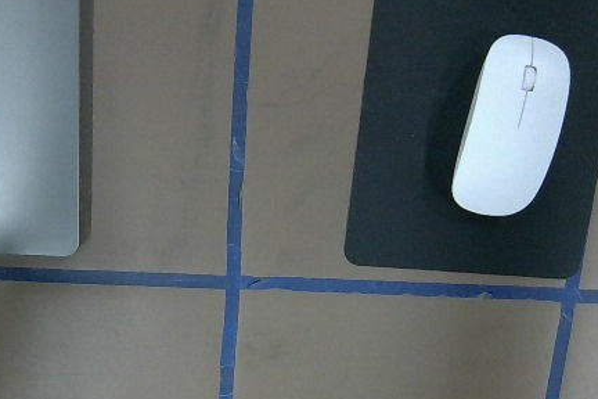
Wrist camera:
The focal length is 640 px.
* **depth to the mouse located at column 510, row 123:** 40.2 cm
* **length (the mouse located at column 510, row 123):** 11.3 cm
